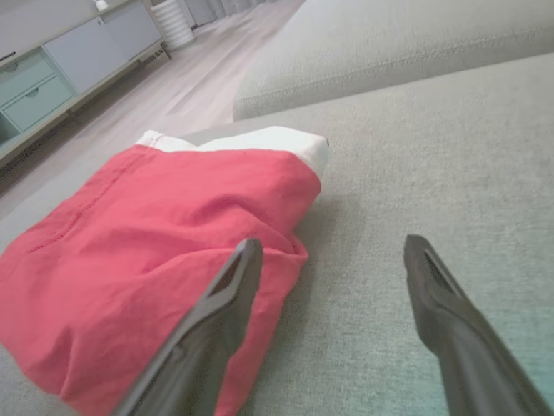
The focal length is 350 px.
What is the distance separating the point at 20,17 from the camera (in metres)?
2.389

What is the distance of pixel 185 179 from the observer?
0.636 ft

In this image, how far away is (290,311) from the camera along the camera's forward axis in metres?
0.166

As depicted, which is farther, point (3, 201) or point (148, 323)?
point (3, 201)

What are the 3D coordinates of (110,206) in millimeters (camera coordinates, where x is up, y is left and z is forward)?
(1, 94, 216)

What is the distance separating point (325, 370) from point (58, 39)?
2686 mm

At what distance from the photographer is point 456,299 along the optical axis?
7.4 centimetres

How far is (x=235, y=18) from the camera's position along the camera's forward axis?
350.2 centimetres

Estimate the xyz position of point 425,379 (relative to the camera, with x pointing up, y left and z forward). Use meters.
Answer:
(-0.062, -0.053, 0.118)

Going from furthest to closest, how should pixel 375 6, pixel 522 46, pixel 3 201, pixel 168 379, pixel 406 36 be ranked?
pixel 3 201, pixel 375 6, pixel 406 36, pixel 522 46, pixel 168 379

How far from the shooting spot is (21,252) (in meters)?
0.201

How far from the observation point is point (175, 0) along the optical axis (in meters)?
3.167

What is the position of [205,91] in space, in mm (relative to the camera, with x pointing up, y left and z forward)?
(610, 370, 1944)

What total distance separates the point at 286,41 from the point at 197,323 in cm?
65.4

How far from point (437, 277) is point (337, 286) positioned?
0.085 meters

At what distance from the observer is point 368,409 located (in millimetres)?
120

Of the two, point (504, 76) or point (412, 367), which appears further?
point (504, 76)

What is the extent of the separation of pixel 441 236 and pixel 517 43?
0.389 metres

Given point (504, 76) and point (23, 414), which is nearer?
point (23, 414)

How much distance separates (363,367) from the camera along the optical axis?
0.430 feet

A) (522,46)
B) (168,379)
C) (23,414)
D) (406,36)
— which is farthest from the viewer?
(406,36)

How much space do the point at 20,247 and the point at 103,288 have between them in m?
0.086

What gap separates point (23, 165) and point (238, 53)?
1439mm
